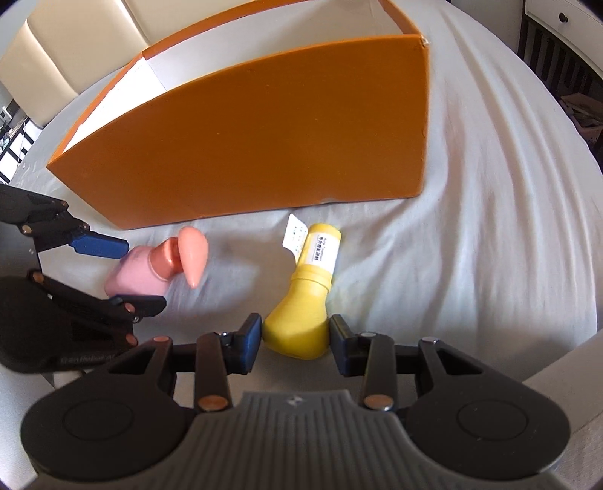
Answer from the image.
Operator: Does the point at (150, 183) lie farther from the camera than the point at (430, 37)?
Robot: no
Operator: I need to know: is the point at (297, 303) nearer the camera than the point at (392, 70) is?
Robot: no
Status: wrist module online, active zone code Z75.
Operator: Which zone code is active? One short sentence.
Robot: The active zone code is Z75.
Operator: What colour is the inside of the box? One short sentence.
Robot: The inside of the box is white.
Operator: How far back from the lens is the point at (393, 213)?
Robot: The point at (393, 213) sits about 18.1 centimeters away.
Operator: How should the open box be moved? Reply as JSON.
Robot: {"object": "open box", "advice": "Grip it by a side wall, keep it upright and lift gently so the walls don't bend."}
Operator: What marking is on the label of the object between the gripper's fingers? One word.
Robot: Barcode
